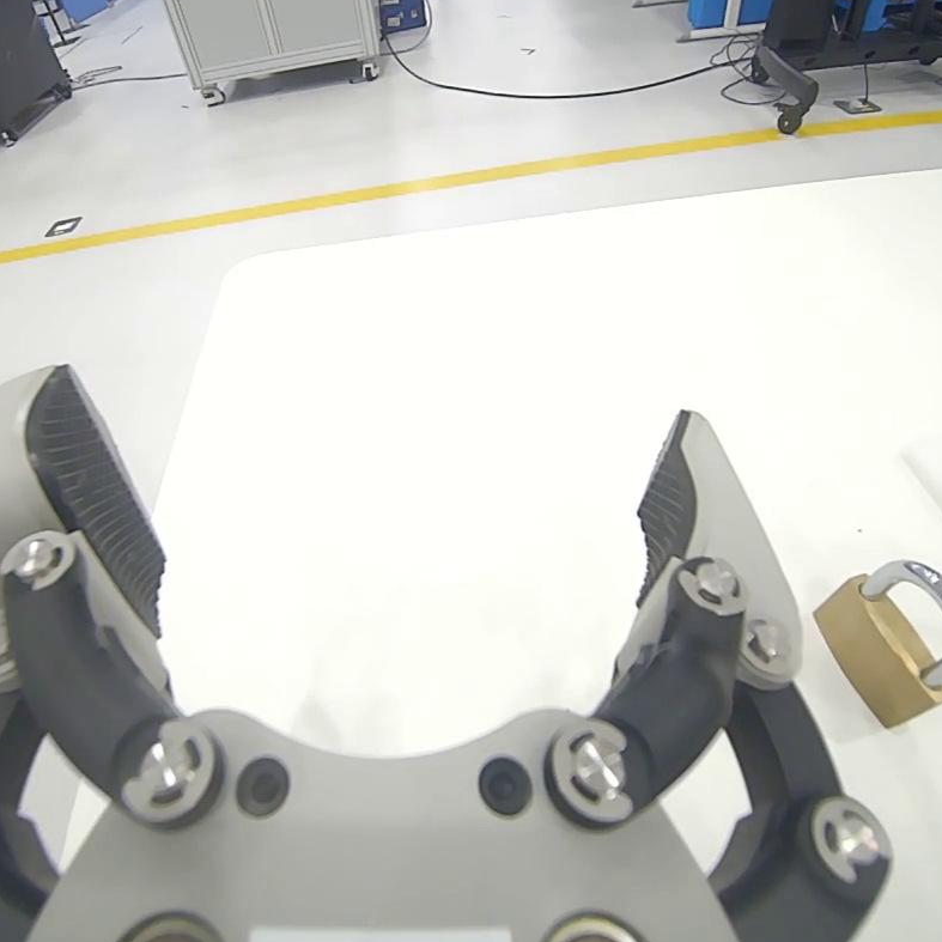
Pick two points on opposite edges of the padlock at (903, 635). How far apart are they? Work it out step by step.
Physical span ≈ 4.5 cm
Opposite edges: (871, 574), (940, 704)
Span in pixels = √((940 - 871)² + (704 - 574)²) = 147 px
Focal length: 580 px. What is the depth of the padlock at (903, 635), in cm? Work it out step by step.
Depth = focal length × physical span / span in pixels = 580 × 4.5 / 147 = 17.8 cm
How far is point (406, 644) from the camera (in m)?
0.241
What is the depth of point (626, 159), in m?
1.918
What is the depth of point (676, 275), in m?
0.375
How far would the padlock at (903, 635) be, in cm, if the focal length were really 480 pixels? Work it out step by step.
Depth = focal length × physical span / span in pixels = 480 × 4.5 / 147 = 14.7 cm
